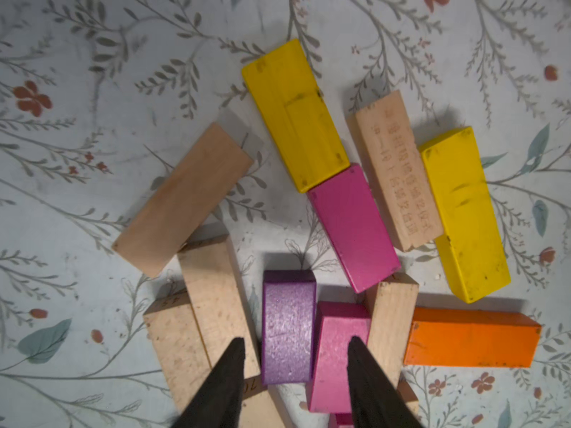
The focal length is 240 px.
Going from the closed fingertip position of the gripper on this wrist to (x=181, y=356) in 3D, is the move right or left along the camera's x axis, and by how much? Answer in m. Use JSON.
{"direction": "left", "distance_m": 0.058}

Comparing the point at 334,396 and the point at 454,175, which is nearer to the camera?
the point at 454,175

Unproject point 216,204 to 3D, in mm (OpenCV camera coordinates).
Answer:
(-33, -4, 116)

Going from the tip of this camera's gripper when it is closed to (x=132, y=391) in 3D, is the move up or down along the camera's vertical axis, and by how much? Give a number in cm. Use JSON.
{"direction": "down", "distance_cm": 4.8}

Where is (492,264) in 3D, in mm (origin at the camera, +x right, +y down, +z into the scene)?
(117, 27, 132)

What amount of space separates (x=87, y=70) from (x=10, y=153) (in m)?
0.052

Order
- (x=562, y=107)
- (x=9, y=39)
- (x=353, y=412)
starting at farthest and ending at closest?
(x=562, y=107)
(x=9, y=39)
(x=353, y=412)

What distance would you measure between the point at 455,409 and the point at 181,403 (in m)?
0.185

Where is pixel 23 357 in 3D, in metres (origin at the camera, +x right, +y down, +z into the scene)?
(-0.144, 0.074, 0.138)

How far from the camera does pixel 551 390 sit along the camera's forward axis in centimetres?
17.1

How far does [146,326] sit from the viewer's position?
124 millimetres

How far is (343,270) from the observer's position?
140 millimetres

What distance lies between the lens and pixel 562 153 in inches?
5.38

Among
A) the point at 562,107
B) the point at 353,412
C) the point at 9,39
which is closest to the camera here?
the point at 353,412

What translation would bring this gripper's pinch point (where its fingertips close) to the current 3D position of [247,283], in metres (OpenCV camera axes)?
(-0.025, -0.012, 0.045)

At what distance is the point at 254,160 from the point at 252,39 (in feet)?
0.175

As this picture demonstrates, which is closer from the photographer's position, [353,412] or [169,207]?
[353,412]

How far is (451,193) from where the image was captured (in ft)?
0.402

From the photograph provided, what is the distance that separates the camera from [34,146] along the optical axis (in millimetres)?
118

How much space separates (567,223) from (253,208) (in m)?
0.197

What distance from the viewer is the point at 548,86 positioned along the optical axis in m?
0.129

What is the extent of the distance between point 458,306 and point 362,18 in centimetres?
16.8

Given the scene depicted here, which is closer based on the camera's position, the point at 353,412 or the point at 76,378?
the point at 353,412

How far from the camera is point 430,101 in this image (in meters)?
0.127

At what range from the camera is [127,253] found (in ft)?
0.385

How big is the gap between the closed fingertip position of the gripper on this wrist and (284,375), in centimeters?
5.8
